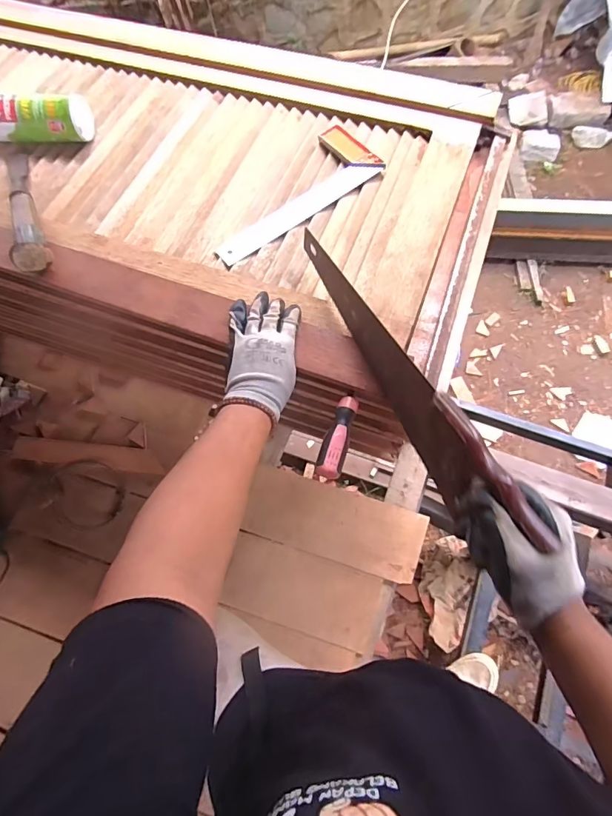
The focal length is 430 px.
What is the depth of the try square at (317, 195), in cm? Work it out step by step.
Opposite edges: (214, 252), (369, 149)
Actual size ≈ 28.8 cm
Size in pixels = √((369 - 214)² + (252 - 149)²) = 186 px
Depth = focal length · actual size / size in pixels = 430 · 28.8 / 186 = 66.6 cm
